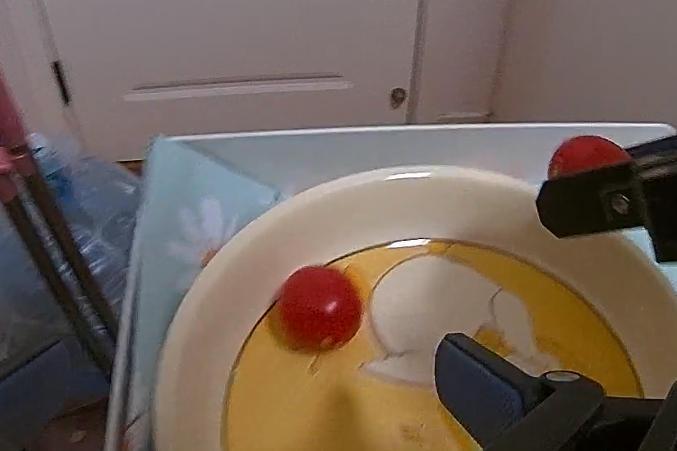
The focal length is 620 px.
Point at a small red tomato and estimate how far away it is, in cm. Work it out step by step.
Pixel: (320, 307)
Edge pixels: (276, 313), (362, 302)
Size in pixels = √((362 − 276)² + (313 − 302)²) = 87 px
True size ≈ 3.2 cm
Depth = focal length × true size / size in pixels = 620 × 3.2 / 87 = 22.8 cm
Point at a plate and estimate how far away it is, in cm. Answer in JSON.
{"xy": [425, 195], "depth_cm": 25.4}
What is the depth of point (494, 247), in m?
0.253
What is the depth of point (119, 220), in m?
0.803
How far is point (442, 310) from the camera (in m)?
0.238
